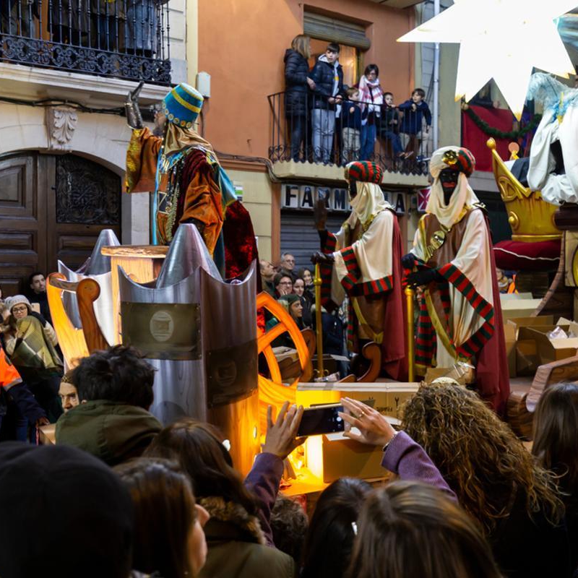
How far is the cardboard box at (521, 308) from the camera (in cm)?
728.1
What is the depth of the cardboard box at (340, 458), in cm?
336.7
